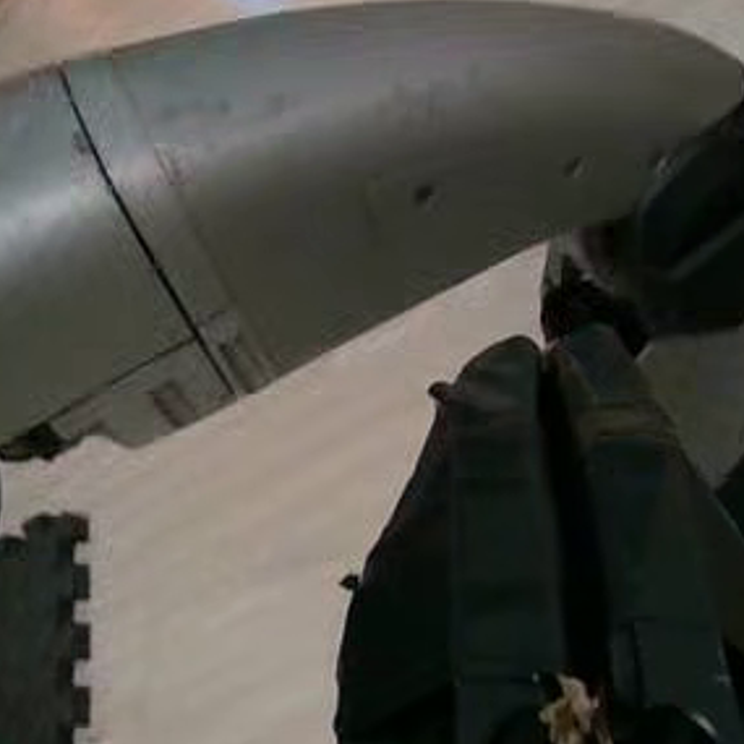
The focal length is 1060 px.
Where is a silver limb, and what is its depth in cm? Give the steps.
Position in the image: (262, 217)
Endpoints: (139, 42), (231, 398)
Apparent span = √((231 − 139)² + (398 − 42)²) = 368 px
Actual span ≈ 8.0 cm
Depth = focal length × actual span / apparent span = 1060 × 8.0 / 368 = 23.0 cm
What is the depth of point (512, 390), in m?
0.090
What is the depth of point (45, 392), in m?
0.212
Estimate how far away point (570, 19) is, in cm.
26.9
